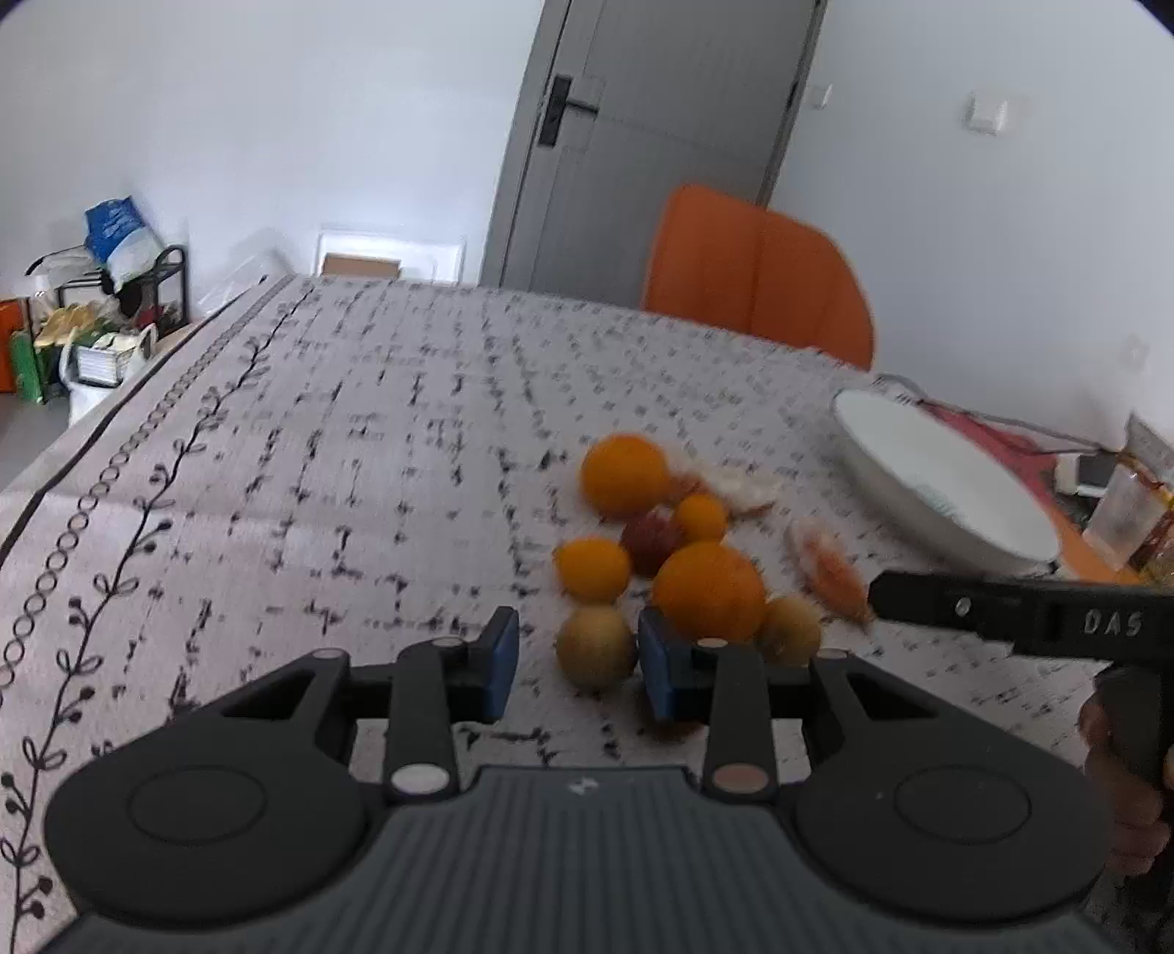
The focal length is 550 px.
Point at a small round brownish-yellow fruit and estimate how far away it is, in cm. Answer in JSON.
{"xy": [596, 643], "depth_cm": 15.7}
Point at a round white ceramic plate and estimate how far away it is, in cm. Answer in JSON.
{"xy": [939, 485], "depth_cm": 36.9}
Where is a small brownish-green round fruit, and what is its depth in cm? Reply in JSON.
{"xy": [789, 637], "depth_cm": 18.2}
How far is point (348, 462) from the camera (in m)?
0.223
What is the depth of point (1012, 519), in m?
0.329
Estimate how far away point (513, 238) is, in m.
1.552
